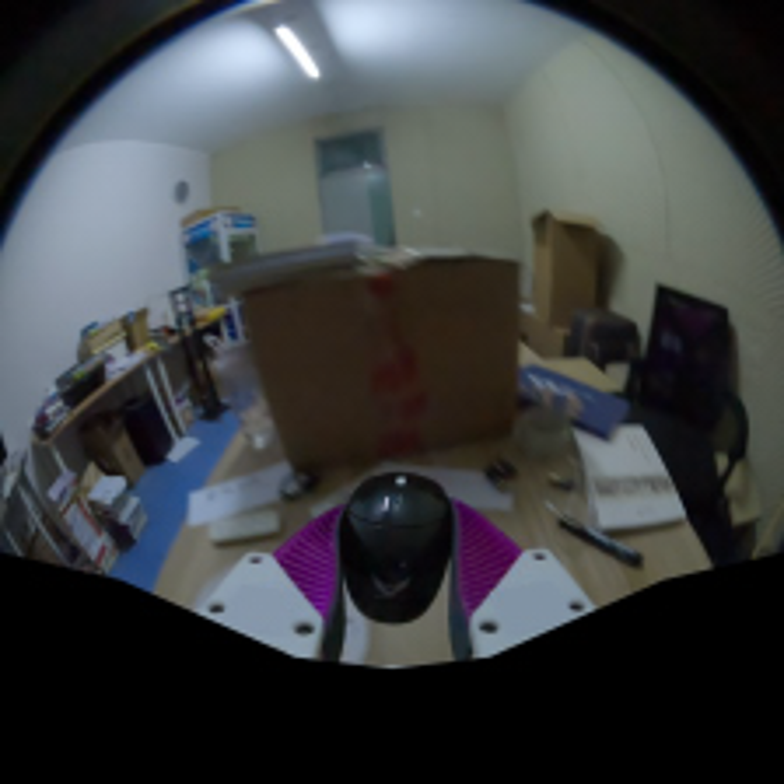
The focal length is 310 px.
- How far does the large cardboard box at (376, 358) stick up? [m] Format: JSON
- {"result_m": 0.313}
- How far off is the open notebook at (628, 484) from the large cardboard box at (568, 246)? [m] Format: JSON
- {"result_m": 1.889}
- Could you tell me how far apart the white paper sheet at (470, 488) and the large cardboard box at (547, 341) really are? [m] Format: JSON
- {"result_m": 1.931}
